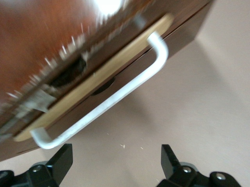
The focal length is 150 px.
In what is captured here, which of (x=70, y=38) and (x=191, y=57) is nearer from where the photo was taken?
(x=70, y=38)

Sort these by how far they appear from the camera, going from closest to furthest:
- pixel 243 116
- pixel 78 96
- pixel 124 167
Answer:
1. pixel 78 96
2. pixel 243 116
3. pixel 124 167

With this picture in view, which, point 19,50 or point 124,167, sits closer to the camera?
point 19,50

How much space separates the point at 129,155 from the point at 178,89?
159mm

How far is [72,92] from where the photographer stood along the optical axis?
14.7 centimetres

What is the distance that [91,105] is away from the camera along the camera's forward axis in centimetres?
23.6

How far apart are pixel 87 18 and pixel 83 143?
0.278m

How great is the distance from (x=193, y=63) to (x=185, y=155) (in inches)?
6.64

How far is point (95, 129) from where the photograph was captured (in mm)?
316

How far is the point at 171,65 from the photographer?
0.289 metres

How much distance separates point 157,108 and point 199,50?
0.435 feet

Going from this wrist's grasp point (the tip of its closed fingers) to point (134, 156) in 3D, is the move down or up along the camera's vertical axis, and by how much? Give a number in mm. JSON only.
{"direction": "down", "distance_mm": 56}

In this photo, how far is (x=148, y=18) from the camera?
122 mm

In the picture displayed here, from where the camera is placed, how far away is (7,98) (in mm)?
107

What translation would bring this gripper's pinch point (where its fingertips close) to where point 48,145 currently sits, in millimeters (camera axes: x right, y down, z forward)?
(-71, -9, -7)

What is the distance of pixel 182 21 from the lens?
0.563 ft

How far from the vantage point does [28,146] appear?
8.59 inches

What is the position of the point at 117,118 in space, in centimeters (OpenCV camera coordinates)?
(-1.7, 4.7, 30.7)

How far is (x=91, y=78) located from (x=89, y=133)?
0.203 metres

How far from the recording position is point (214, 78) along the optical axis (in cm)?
26.9

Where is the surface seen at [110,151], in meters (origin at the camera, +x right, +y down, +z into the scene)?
(-0.031, 0.114, 0.305)

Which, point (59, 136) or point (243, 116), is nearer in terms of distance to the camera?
point (59, 136)

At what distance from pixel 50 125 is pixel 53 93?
94 mm

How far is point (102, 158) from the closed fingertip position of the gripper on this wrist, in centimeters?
16.3

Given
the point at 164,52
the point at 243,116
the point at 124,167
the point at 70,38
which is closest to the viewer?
the point at 70,38

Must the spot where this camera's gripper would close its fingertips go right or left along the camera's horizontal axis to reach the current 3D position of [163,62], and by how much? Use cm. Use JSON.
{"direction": "right", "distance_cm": 4.5}

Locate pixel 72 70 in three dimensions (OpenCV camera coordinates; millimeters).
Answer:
(-43, -19, 120)
